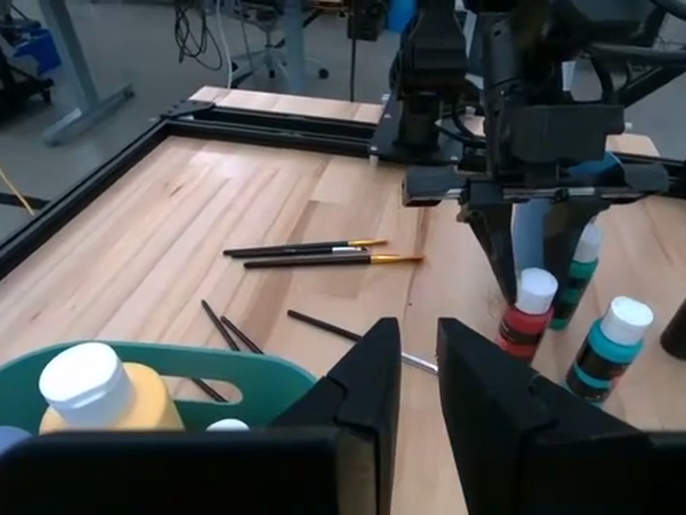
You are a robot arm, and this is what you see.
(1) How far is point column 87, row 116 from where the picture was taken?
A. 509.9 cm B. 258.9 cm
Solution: B.
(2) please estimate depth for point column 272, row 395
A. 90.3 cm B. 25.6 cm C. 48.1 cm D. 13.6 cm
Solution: B.
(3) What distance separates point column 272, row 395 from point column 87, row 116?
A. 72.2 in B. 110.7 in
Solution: B.
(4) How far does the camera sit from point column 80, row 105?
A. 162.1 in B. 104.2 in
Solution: B.
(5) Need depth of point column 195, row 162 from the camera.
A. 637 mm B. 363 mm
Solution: A.
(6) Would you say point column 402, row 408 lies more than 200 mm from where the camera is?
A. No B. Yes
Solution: B.
